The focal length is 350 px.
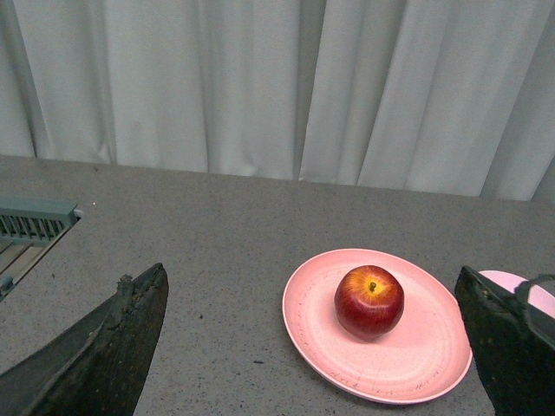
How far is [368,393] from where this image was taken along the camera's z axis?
1.163 ft

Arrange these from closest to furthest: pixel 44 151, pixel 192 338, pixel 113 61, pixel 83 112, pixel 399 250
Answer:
pixel 192 338 → pixel 399 250 → pixel 113 61 → pixel 83 112 → pixel 44 151

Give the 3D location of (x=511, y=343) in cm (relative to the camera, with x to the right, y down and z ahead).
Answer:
(5.3, 2.9, 7.7)

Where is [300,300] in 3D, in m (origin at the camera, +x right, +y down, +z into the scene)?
(0.031, 0.113, 0.449)

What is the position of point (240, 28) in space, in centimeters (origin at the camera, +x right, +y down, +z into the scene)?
(-6.3, -31.9, 59.3)

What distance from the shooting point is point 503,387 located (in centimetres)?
8.0

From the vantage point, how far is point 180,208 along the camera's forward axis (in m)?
0.63

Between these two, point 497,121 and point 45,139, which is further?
point 45,139

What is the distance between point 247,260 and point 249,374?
7.33 inches

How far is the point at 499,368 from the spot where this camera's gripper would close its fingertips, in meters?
0.05

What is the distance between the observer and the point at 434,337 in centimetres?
41.9

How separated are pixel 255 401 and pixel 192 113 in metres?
0.53

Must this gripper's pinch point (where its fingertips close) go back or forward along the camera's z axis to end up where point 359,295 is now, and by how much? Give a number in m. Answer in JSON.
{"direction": "forward", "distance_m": 0.281}

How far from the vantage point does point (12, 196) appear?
623 millimetres

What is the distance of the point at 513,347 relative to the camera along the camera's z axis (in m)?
0.08

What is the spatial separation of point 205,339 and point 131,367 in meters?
0.35

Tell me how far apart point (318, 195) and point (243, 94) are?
0.799ft

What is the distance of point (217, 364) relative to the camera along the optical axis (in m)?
0.38

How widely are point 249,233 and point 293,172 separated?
0.22 meters

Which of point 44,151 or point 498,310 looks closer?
point 498,310

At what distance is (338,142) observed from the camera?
0.69m

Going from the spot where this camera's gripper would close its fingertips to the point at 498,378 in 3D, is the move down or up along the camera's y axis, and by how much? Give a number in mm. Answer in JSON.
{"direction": "down", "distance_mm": 21}

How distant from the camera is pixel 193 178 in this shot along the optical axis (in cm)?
72.8

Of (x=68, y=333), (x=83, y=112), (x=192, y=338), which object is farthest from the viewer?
(x=83, y=112)

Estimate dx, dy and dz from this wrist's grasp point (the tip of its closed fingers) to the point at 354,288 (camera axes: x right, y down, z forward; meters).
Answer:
(0.077, 0.066, 0.287)

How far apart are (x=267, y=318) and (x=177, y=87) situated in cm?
46.8

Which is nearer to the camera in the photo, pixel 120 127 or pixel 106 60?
pixel 106 60
